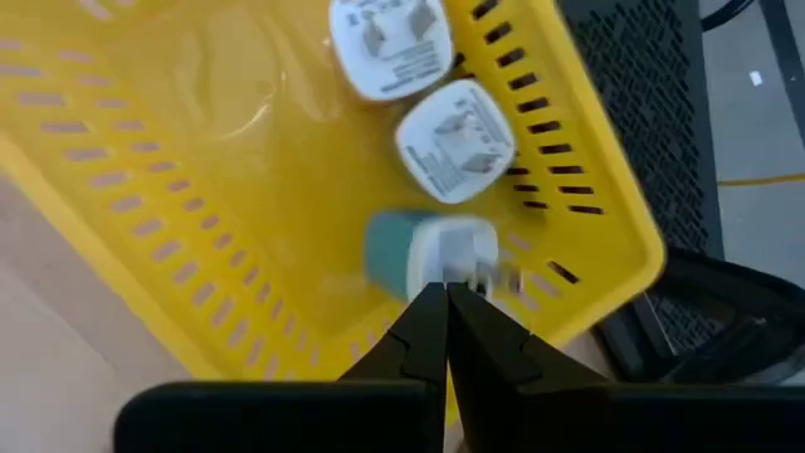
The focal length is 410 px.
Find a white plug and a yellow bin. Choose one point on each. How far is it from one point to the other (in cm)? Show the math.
White plug: pixel (393, 42), depth ≈ 10.5 cm
Yellow bin: pixel (196, 150), depth ≈ 13.5 cm
Difference in the image plane ≈ 7.0 cm
Depth difference = 13.5 − 10.5 = 3.0 cm
Distance = √(difference in the image plane² + depth difference²) = √(7.0² + 3.0²) = 7.6 cm
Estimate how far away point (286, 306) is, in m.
0.148
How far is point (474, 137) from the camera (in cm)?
11.3
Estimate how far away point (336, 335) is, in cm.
15.6
